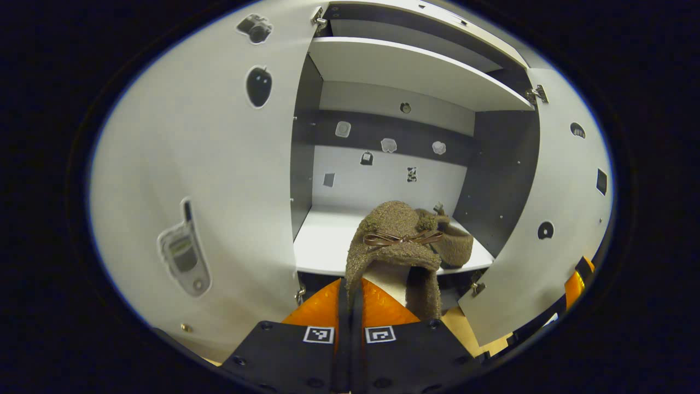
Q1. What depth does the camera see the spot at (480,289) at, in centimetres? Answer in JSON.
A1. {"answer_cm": 33.4}

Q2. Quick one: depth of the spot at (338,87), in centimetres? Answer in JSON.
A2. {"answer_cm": 42.3}

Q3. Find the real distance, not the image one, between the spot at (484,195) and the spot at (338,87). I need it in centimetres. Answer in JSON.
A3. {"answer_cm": 59.1}

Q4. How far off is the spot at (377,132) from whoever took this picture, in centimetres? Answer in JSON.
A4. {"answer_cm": 48.9}

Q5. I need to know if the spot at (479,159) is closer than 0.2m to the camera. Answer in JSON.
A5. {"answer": false}

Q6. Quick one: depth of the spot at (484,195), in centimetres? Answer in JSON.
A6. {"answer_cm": 43.7}

